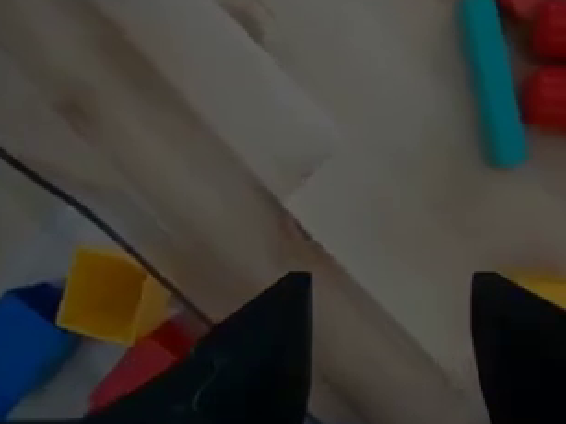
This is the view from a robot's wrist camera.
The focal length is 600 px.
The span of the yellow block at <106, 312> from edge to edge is 40 mm.
